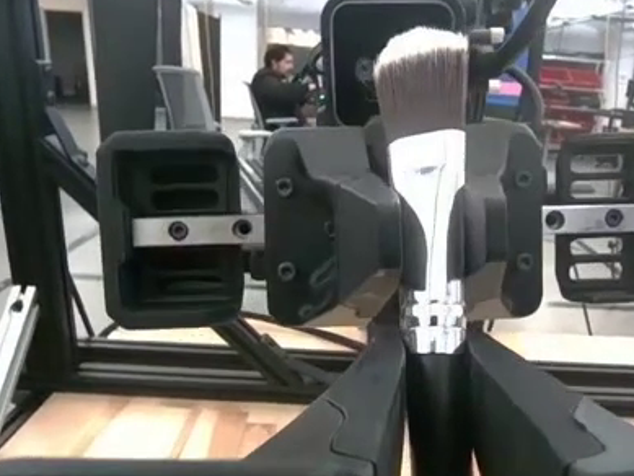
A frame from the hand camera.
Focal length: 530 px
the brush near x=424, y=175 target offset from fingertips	Left 0.002 metres, up 0.034 metres, forward 0.012 metres
